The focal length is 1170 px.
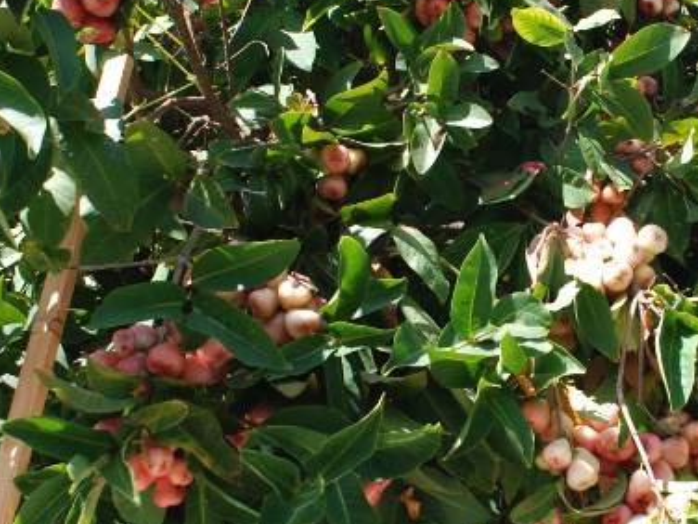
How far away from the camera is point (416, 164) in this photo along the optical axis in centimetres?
149

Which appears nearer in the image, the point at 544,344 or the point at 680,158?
the point at 544,344

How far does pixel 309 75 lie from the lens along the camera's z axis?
181cm

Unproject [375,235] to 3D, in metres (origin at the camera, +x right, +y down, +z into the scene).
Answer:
(0.03, -0.03, 1.48)

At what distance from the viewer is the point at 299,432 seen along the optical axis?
1.23 m

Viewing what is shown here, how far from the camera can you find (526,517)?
1323mm

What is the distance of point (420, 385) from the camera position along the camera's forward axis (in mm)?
1317

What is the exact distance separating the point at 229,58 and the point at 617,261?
0.65m

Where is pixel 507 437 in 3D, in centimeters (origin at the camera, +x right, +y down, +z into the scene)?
(17, 19, 125)

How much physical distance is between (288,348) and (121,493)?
0.23 m

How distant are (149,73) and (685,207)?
3.01 feet

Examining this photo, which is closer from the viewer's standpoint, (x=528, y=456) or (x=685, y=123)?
(x=528, y=456)

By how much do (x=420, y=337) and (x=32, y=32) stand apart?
1.72 feet

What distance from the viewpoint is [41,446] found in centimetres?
125

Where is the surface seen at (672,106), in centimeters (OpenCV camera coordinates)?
(51, -25, 180)

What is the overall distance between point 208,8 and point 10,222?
28.2 inches

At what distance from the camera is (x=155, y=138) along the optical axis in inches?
56.1

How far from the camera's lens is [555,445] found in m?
1.30

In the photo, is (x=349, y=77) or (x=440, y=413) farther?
(x=349, y=77)

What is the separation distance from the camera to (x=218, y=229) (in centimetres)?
139

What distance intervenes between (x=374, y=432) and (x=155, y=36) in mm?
1056
